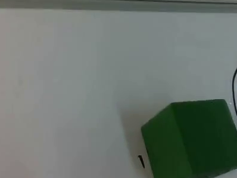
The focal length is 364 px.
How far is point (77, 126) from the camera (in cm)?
26.4
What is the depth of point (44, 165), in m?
0.243
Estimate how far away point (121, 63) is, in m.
0.305
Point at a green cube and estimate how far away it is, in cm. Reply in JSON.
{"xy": [194, 143], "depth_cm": 23.5}
